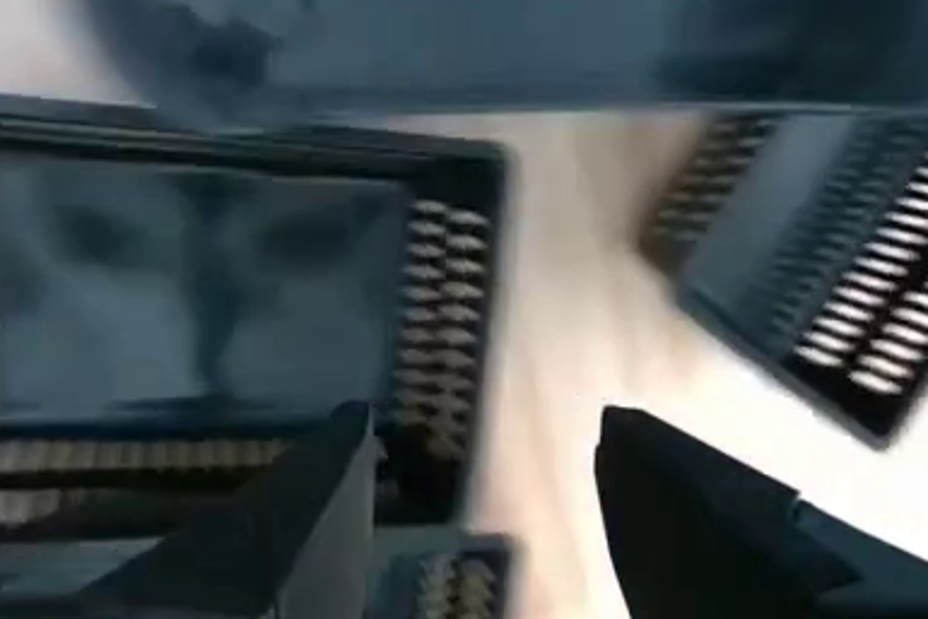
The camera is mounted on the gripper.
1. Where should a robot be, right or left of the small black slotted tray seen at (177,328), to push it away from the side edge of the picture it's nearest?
left
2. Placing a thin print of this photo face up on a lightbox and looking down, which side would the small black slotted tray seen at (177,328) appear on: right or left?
left
